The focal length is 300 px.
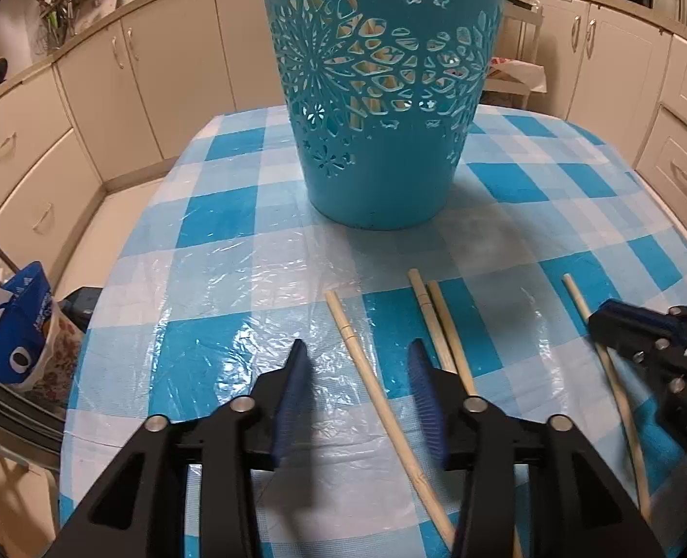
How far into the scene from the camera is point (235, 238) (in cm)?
18.1

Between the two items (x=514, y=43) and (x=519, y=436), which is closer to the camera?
(x=519, y=436)

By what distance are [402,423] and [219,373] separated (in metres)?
0.085

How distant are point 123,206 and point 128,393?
1.260m

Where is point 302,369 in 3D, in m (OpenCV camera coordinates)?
(-0.016, 0.035, 0.111)

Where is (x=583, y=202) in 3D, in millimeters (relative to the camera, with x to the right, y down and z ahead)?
(212, -66, 194)

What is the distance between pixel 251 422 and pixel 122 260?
17.6 cm

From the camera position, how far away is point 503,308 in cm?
14.1

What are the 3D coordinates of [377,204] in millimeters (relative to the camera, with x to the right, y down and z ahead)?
(19, -42, 163)

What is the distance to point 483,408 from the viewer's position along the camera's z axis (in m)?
0.073

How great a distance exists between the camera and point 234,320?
0.144m

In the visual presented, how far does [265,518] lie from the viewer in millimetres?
86

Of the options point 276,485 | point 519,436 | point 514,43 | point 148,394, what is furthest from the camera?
point 514,43

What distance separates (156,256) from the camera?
174mm

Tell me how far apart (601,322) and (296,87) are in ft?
0.645

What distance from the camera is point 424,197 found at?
0.164 meters

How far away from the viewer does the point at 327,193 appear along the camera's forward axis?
0.560 feet

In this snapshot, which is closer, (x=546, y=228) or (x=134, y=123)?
(x=546, y=228)

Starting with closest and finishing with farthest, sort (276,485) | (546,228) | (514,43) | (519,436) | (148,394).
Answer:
(519,436) < (276,485) < (148,394) < (546,228) < (514,43)

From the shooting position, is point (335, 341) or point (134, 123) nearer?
point (335, 341)

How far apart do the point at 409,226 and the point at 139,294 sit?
0.576 ft

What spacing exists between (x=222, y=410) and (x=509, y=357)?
0.125m

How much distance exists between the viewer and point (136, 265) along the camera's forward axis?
0.170 meters
